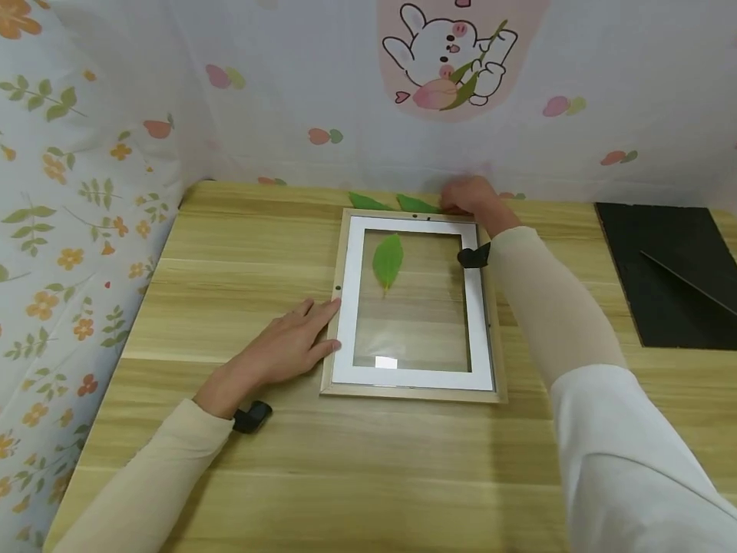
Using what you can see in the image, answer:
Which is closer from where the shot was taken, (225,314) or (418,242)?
(225,314)

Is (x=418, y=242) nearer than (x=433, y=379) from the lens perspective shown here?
No

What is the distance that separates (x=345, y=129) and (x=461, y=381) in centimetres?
42.0

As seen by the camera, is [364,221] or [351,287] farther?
[364,221]

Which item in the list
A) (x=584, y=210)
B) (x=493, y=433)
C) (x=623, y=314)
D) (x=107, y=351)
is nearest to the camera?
(x=493, y=433)

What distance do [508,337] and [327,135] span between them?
1.349 ft

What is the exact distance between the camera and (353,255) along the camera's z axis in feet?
1.846

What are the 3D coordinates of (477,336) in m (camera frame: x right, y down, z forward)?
(0.153, 0.093, 0.503)

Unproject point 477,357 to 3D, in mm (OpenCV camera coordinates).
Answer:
(149, 123, 490)

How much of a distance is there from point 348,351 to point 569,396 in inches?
10.60

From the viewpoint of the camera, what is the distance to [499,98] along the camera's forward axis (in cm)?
45.4

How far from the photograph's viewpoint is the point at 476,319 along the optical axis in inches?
20.24

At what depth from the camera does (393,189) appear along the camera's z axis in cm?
65.1

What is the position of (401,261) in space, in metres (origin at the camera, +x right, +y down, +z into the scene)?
(0.051, -0.026, 0.560)

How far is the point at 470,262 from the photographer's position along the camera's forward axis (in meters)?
0.496

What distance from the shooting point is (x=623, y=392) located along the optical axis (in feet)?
0.899

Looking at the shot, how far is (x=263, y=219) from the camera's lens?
2.003 ft

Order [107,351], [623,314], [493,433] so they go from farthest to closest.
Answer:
[623,314] → [107,351] → [493,433]

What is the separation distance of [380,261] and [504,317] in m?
0.203

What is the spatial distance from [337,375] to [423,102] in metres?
0.409

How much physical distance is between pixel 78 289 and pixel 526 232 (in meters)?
0.544

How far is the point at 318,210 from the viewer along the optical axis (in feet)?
2.077

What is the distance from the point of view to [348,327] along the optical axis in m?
0.500
